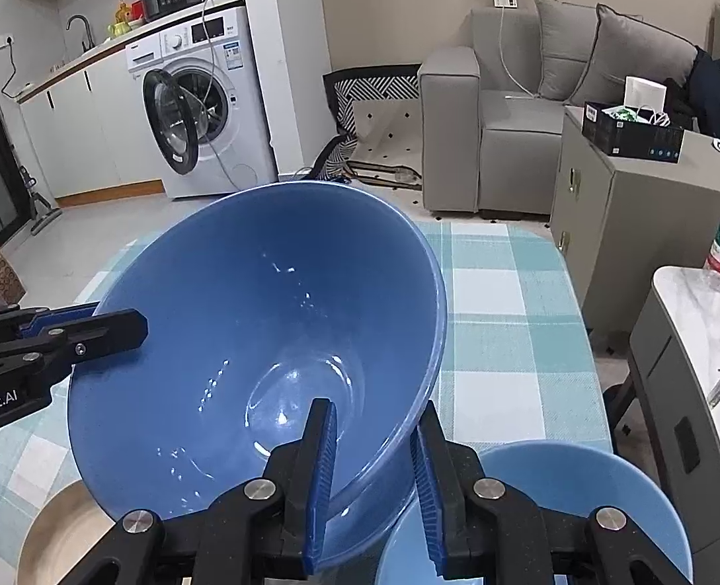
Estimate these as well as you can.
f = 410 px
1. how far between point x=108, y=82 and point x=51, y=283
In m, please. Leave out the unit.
1.01
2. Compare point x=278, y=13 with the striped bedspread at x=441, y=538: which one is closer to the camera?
Not in this picture.
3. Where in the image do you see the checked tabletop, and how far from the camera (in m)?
x=511, y=319, 0.39 m
